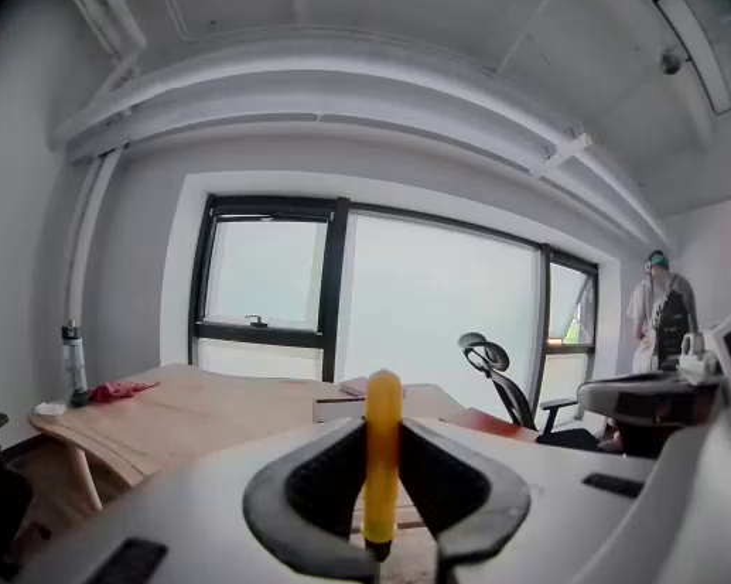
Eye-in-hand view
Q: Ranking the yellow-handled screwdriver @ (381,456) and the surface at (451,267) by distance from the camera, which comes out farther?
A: The surface at (451,267).
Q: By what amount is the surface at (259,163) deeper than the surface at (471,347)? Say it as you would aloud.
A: Twenty-nine centimetres.
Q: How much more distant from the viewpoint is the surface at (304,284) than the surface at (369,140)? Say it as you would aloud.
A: Twenty-five centimetres.
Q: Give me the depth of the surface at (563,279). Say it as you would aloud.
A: One hundred sixty-three centimetres.
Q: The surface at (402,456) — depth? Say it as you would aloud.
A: Nine centimetres.
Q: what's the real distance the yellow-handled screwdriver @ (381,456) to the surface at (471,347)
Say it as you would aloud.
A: Eighty centimetres.
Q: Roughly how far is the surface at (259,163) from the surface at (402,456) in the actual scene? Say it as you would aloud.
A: One hundred thirty-eight centimetres.
